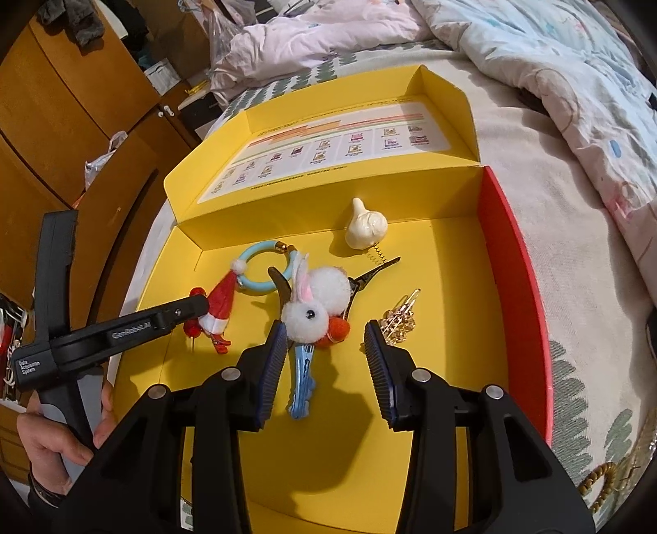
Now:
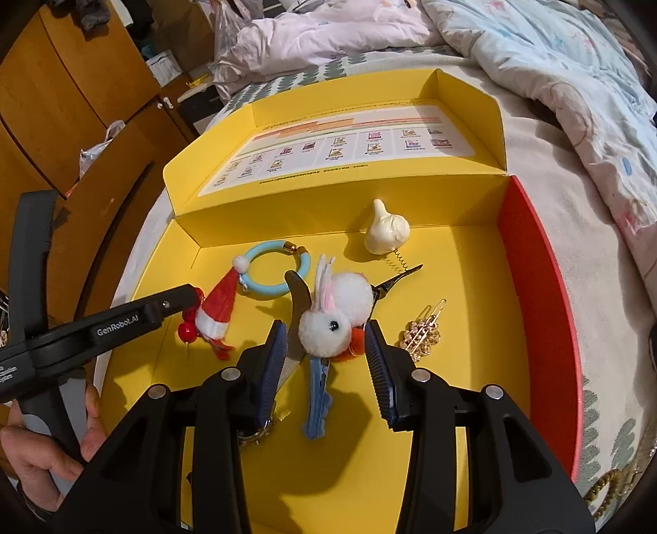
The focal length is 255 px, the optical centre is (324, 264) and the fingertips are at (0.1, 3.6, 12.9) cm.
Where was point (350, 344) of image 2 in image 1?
[328, 331]
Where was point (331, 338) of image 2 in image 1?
[308, 325]
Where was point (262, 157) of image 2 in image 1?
[254, 164]
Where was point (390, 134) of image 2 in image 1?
[372, 134]
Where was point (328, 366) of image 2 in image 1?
[311, 352]
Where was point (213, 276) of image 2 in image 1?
[214, 276]
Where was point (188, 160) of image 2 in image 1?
[187, 170]
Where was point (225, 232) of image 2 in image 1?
[223, 235]
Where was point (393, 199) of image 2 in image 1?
[372, 197]
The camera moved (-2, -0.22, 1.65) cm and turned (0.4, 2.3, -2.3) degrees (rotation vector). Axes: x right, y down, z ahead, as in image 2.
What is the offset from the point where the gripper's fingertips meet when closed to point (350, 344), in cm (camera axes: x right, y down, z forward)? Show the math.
Same point in image 1: (328, 331)
Lens distortion: small
With the camera's turn undone = (328, 331) rotated by (-0.4, -2.3, 2.3) degrees = (315, 333)
Parallax in x = 315 - 350 = -35 px
Pixels from centre = 315 - 324 = -9 px
Depth = (focal length · move right - pixels from centre · move ahead) / parallax = (255 · (-2) - (-9) · 1.65) / (-35) = (-510 - (-14.85)) / (-35) = -495.15 / (-35) = 14.1 cm
Right of the camera ≈ 1.5 cm
Down from the camera ≈ 4.6 cm
From the fingertips = (right, down, depth) - fingertips = (1.5, 4.6, 14.1) - (0.1, 3.6, 12.9) = (1.4, 1.0, 1.2) cm
Between the fingers? maybe
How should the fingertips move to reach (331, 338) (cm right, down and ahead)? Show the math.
Same point in image 1: (308, 325)
Lens distortion: small
With the camera's turn undone = (308, 325) rotated by (-0.4, -2.3, 2.3) degrees = (295, 326)
Parallax in x = 295 - 331 = -36 px
Pixels from centre = 295 - 324 = -29 px
Depth = (focal length · move right - pixels from centre · move ahead) / parallax = (255 · (-2) - (-29) · 1.65) / (-36) = (-510 - (-47.85)) / (-36) = -462.15 / (-36) = 12.8 cm
Right of the camera = (x - centre x) · depth / focal length = (331 - 324) · 12.8 / 255 = 0.4 cm
Down from the camera = (y - centre y) · depth / focal length = (338 - 264) · 12.8 / 255 = 3.7 cm
From the fingertips = (right, down, depth) - fingertips = (0.4, 3.7, 12.8) - (0.1, 3.6, 12.9) = (0.3, 0.1, -0.1) cm
Between the fingers? yes
